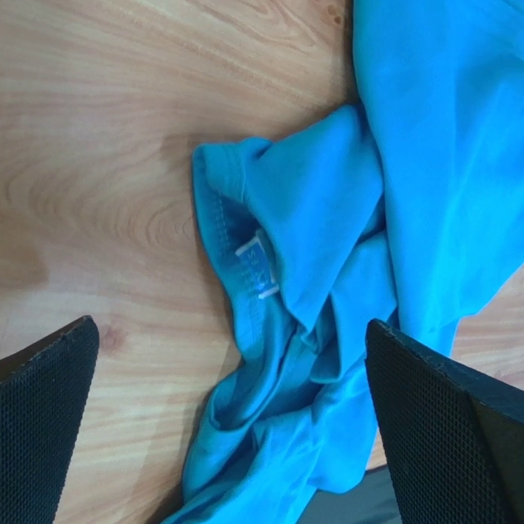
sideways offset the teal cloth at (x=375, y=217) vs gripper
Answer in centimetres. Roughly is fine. Just about 7 cm right.
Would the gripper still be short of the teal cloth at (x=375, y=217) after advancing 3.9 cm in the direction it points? Yes
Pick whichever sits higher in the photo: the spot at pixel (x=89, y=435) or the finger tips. The finger tips are higher in the photo.
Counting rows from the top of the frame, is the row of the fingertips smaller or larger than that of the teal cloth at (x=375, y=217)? The row number is larger for the fingertips.
